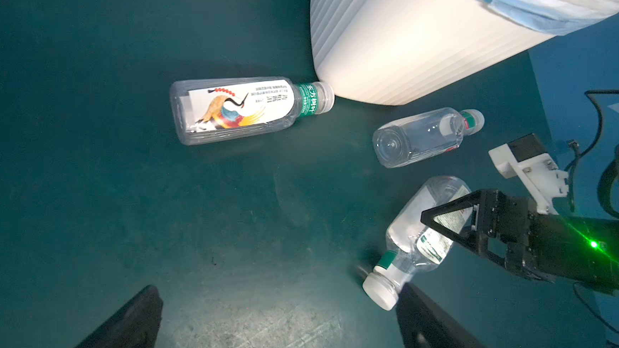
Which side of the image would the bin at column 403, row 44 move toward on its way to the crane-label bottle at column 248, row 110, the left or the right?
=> left
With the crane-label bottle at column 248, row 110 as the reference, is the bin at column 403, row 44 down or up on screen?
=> up
